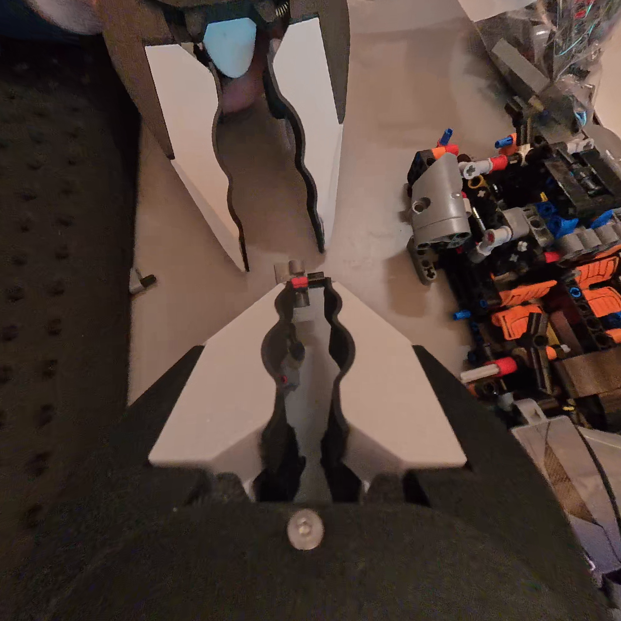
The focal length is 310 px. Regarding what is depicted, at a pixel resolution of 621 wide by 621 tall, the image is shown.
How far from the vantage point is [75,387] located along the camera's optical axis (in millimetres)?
151

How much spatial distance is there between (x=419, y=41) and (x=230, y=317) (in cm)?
26.8

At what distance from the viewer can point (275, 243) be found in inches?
7.82

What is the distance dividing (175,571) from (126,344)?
0.157m

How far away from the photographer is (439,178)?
0.509 ft

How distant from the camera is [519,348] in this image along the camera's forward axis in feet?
0.491

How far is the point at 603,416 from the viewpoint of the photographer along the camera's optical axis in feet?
0.418

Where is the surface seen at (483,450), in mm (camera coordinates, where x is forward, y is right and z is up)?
(66, 37, -30)

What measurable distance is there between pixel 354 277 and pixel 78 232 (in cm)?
16.2

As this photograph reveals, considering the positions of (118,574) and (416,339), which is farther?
(416,339)

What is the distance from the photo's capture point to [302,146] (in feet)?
0.502

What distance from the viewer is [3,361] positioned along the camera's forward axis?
15.4 centimetres

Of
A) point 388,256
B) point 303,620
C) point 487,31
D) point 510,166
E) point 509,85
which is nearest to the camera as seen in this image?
point 303,620

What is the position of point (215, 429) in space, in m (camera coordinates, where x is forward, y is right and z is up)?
(0.069, -0.021, -0.027)

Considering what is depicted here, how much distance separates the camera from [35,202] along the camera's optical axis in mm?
184

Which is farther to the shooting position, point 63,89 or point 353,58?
point 353,58

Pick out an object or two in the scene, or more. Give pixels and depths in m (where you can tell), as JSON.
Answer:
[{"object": "red pin", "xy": [299, 283]}, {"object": "dark dotted mat", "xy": [39, 265], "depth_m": 0.171}]

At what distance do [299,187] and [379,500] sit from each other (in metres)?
0.197
